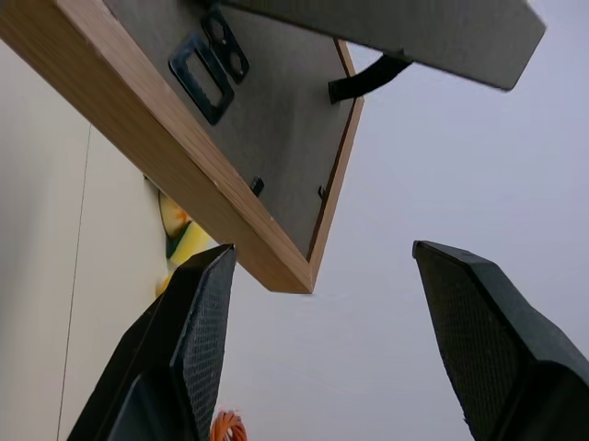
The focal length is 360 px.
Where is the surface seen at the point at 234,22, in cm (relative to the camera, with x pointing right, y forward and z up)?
(-1.8, 12.0, 6.6)

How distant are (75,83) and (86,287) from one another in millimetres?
251

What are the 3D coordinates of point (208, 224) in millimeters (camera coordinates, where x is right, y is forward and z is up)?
(-26, 116, -1)

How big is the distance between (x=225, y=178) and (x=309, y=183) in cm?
6.5

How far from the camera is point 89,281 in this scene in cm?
29.6

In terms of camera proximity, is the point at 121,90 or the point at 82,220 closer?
the point at 121,90

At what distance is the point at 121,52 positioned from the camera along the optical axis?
8.1cm

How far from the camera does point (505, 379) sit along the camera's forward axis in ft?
0.21

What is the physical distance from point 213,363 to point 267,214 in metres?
0.06

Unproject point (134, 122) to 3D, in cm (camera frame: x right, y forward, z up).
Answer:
(-3.8, 8.9, 2.4)

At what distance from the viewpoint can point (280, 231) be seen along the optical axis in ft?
0.44

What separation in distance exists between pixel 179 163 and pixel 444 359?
0.08 meters

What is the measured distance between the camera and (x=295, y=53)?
0.16m

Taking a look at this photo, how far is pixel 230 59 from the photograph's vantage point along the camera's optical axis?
116 millimetres

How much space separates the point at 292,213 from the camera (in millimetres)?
146

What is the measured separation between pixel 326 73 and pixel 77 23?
143mm

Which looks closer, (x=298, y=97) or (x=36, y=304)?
(x=298, y=97)

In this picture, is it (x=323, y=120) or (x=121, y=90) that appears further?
(x=323, y=120)

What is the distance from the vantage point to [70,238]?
0.902ft

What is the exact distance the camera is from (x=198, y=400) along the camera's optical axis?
6.6 centimetres

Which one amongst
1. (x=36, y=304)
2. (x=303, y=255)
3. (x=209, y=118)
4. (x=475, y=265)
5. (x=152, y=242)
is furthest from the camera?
(x=152, y=242)

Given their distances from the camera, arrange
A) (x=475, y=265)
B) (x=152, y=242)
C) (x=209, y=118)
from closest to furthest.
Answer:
(x=475, y=265) → (x=209, y=118) → (x=152, y=242)
